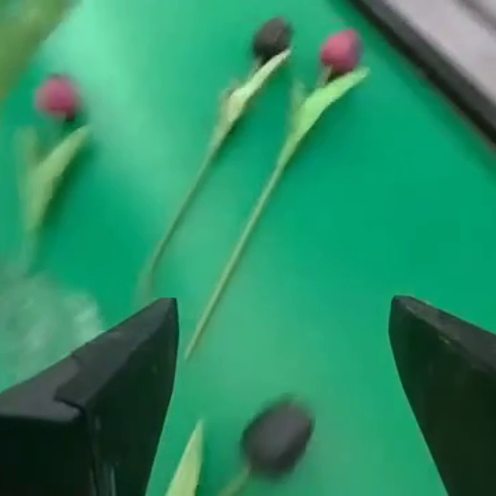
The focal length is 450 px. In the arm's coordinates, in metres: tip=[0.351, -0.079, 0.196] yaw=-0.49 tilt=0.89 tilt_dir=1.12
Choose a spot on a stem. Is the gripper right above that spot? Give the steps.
Stem: pixel (241, 476)
Where the gripper would land: (269, 430)
Gap right in the image ≈ -0.017 m
Gap up in the image ≈ -0.021 m
Image right, in the arm's axes = (cos(yaw), sin(yaw)) = (cos(-0.49), sin(-0.49)) = (0.882, -0.471)
Image up, in the arm's axes = (-sin(yaw), cos(yaw)) = (0.471, 0.882)
Move = gap right × image right + gap up × image up = -0.017 × (0.882, -0.471) + (-0.021) × (0.471, 0.882) = (-0.025, -0.011) m
Target = tip + move = (0.351, -0.079) + (-0.025, -0.011) = (0.326, -0.090) m
Length of the move = √((-0.025)² + (-0.011)²) = 0.027 m
Lined up (within 0.02 m)? 0.027 ≥ 0.02, so no
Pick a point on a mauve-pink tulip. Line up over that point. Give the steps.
Mauve-pink tulip: pixel (342, 47)
Where the gripper would land: (269, 430)
Gap right in the image ≈ 0.075 m
Gap up in the image ≈ 0.320 m
Image right, in the arm's axes = (cos(yaw), sin(yaw)) = (cos(-0.49), sin(-0.49)) = (0.882, -0.471)
Image up, in the arm's axes = (-sin(yaw), cos(yaw)) = (0.471, 0.882)
Move = gap right × image right + gap up × image up = 0.075 × (0.882, -0.471) + 0.320 × (0.471, 0.882) = (0.217, 0.247) m
Target = tip + move = (0.351, -0.079) + (0.217, 0.247) = (0.568, 0.168) m
Length of the move = √(0.217² + 0.247²) = 0.329 m
Lined up already (within 0.02 m)? 0.329 ≥ 0.02, so no
